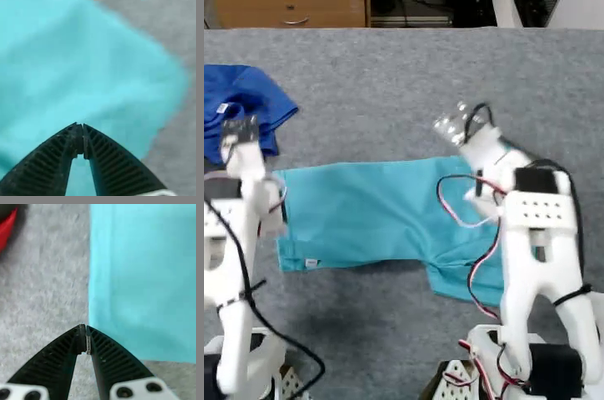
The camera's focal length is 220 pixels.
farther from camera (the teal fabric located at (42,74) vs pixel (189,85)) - pixel (189,85)
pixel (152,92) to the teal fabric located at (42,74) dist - 4.0 inches
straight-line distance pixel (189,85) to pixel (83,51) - 4.3 inches
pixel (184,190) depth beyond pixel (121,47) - 1.6 inches
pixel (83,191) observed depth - 8.0 inches
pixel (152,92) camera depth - 8.2 inches
